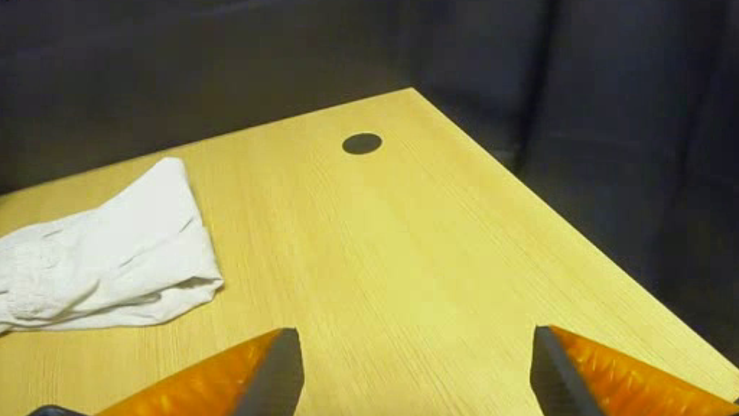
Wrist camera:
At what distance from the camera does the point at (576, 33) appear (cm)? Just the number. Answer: 68
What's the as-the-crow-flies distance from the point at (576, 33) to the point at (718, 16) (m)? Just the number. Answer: 0.26
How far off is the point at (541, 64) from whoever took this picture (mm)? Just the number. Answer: 772
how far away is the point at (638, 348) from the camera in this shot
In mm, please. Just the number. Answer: 330
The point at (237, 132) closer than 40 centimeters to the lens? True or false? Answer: false
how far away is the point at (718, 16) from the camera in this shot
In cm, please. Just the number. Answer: 47
